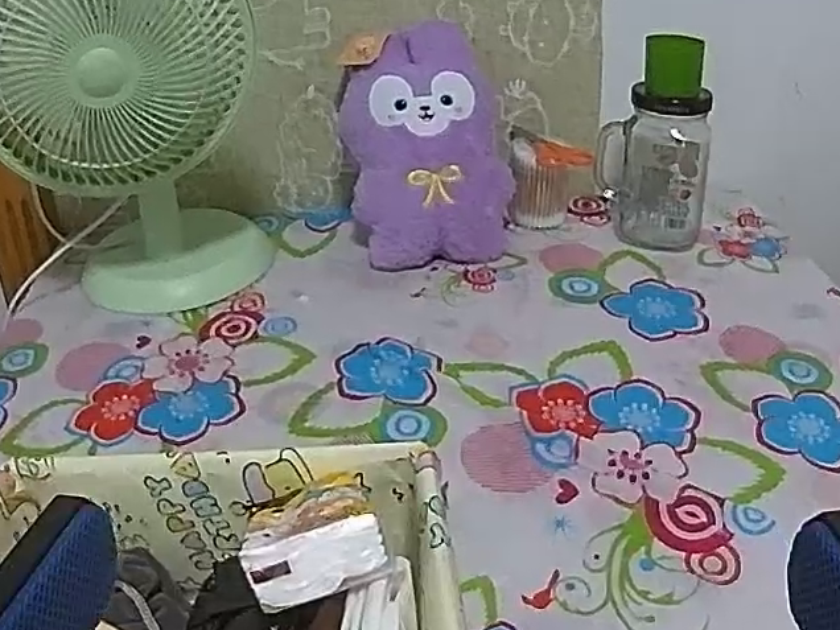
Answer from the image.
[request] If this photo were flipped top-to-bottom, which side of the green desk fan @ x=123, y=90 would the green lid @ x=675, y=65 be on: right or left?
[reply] right
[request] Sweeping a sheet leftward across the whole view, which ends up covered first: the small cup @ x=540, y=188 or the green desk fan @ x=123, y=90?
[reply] the small cup
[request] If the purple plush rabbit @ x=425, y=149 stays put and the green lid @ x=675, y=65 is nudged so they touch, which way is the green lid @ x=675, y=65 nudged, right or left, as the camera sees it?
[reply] left
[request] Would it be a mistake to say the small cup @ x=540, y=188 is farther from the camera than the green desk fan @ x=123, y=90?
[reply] no
